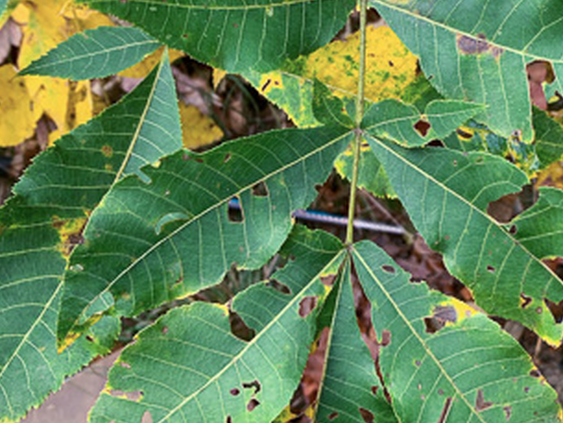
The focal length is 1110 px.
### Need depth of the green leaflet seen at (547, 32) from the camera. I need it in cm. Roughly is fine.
44 centimetres.

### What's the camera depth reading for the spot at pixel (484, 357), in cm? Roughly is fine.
45 centimetres.

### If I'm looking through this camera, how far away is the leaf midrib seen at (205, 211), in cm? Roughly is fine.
44 centimetres.

